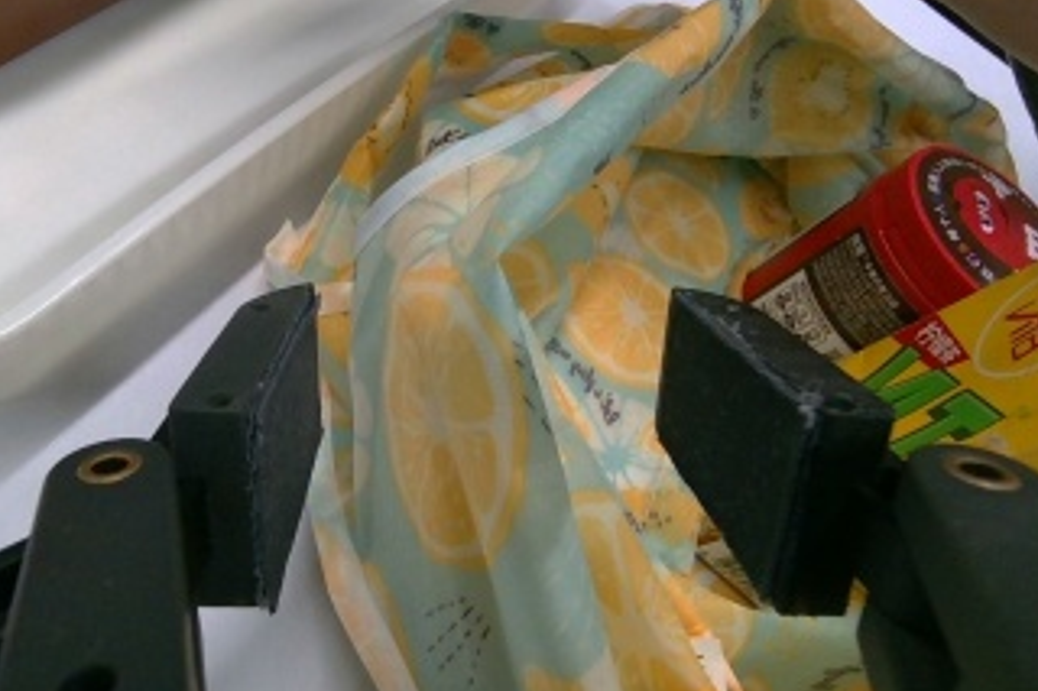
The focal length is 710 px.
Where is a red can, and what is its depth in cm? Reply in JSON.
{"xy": [945, 225], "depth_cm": 19.1}
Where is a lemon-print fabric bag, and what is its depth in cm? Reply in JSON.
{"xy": [585, 163], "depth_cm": 12.2}
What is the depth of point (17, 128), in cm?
18.8
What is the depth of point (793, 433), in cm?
7.3
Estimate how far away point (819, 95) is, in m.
0.250
